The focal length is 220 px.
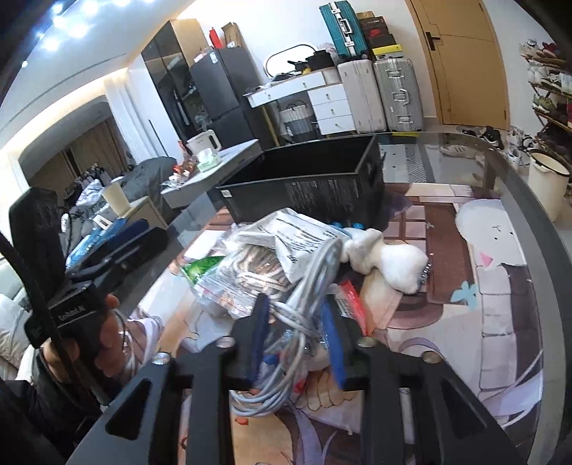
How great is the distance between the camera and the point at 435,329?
124 millimetres

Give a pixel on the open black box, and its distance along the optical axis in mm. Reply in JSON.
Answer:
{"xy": [307, 178], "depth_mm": 191}

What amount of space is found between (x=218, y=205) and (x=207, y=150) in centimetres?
95.0

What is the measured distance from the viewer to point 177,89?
2.032 m

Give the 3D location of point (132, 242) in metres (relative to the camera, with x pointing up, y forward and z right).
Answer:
(0.004, 0.120, -0.113)

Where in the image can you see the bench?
[528, 200]

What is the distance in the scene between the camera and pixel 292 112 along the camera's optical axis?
191.3 centimetres

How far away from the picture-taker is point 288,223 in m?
0.187

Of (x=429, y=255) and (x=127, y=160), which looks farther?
(x=127, y=160)

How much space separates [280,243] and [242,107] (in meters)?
2.414

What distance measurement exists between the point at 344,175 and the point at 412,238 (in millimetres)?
92

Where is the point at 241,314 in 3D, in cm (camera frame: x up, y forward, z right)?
(-4.8, 15.3, -4.1)

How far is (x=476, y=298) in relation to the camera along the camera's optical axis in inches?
4.91

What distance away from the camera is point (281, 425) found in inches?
4.25

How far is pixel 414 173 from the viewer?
298 millimetres

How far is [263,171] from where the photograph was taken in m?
0.319

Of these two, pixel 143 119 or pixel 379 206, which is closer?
pixel 379 206

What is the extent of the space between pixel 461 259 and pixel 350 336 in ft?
0.483

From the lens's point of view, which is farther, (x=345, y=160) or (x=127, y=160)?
(x=127, y=160)
